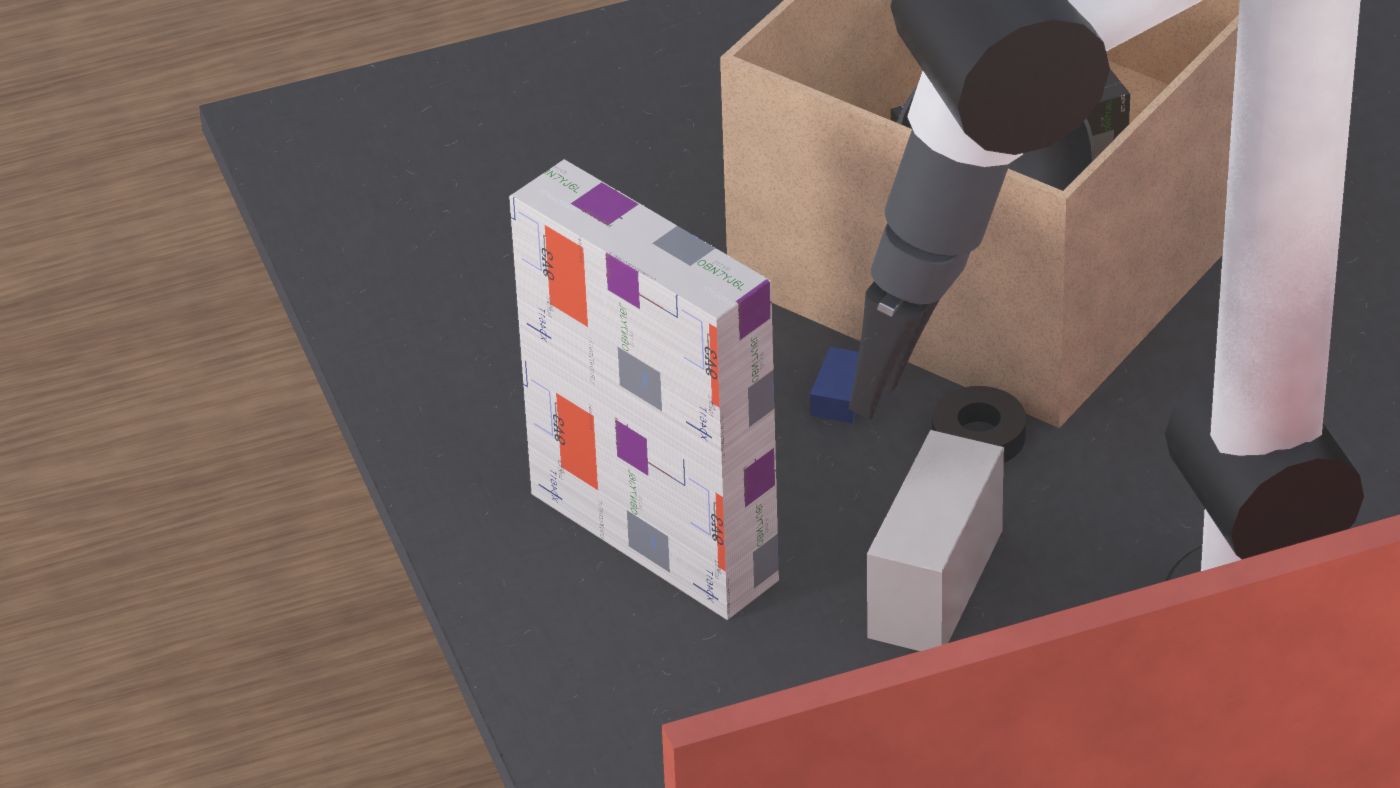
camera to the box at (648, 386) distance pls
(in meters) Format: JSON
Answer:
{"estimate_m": 3.20}
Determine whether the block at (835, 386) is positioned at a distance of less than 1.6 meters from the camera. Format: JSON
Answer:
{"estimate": false}
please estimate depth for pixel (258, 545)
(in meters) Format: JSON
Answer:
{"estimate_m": 4.47}
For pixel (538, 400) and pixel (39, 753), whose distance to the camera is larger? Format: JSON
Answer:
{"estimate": "pixel (39, 753)"}
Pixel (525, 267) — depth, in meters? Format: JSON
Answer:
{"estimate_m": 3.24}
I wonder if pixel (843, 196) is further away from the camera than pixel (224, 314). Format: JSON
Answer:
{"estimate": false}
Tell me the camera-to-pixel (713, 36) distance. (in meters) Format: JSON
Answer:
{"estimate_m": 3.79}
